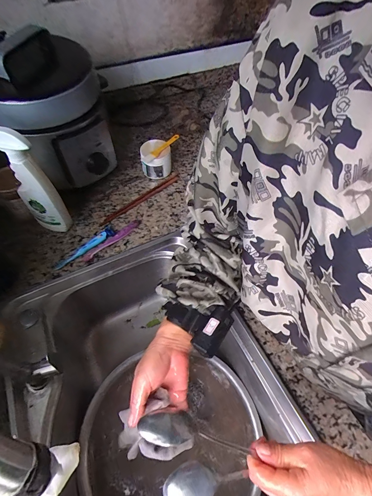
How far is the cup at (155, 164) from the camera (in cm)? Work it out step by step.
Opposite edges: (155, 139), (155, 180)
Real size ≈ 11.1 cm
Apparent size = 180 − 139 = 41 px
Focal length ≈ 260 px
Distance from the camera = focal length × real size ÷ apparent size = 260 × 11.1 ÷ 41 = 70.4 cm
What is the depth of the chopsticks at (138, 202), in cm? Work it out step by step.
Opposite edges: (100, 225), (178, 175)
Real size ≈ 24.2 cm
Apparent size = √((178 − 100)² + (225 − 175)²) = 93 px
Distance from the camera = focal length × real size ÷ apparent size = 260 × 24.2 ÷ 93 = 67.7 cm
